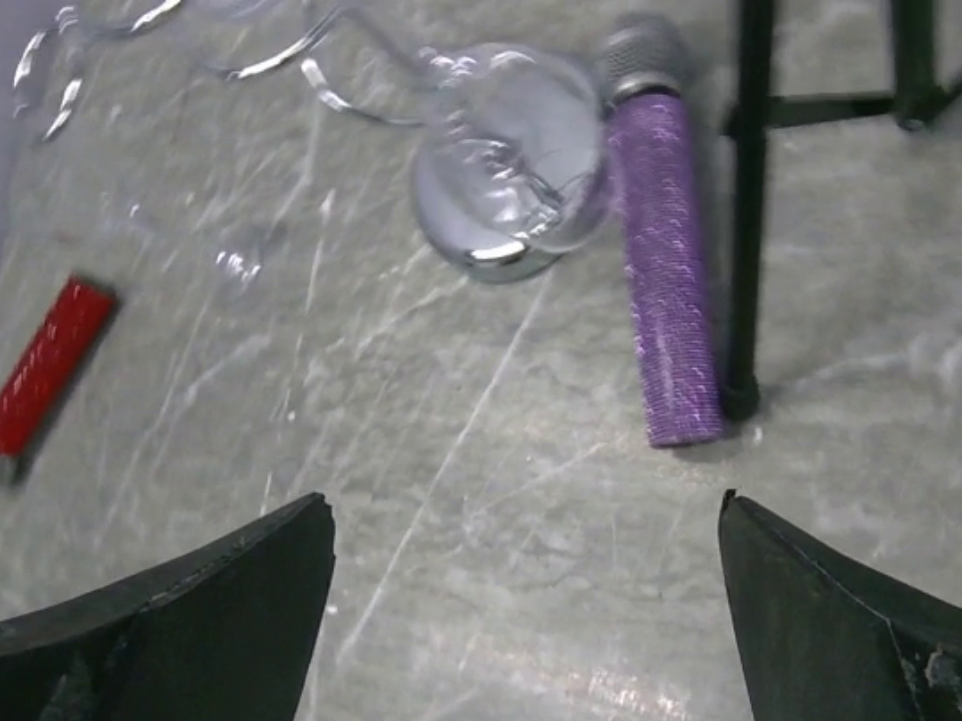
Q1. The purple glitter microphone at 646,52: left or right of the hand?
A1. right

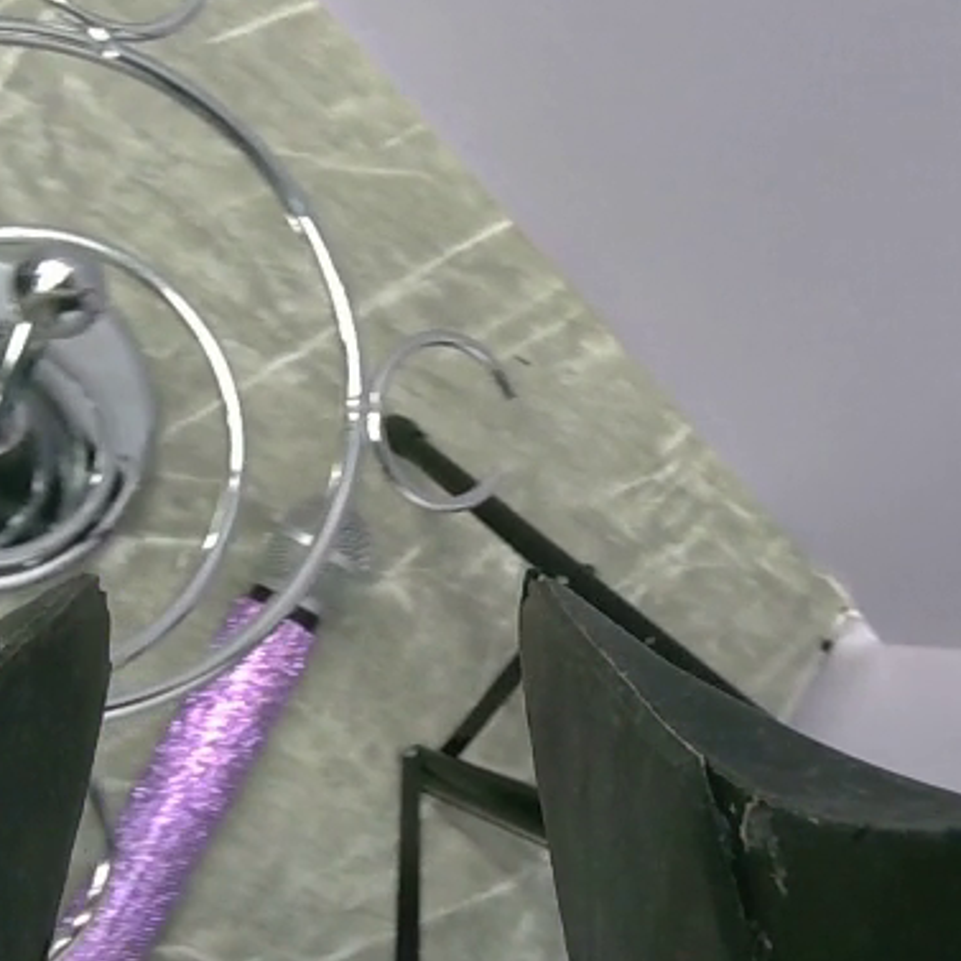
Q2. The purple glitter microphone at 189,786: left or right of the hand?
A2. left

